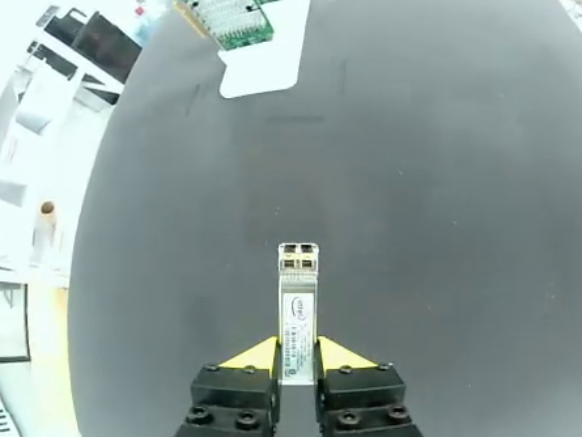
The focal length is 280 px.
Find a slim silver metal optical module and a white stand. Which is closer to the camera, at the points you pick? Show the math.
Slim silver metal optical module: pixel (297, 257), depth ≈ 10.8 cm
White stand: pixel (264, 67), depth ≈ 23.3 cm
Depths: 10.8 < 23.3
Closer: slim silver metal optical module
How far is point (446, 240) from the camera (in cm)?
16.3
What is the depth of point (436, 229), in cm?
16.7
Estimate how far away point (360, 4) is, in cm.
22.1
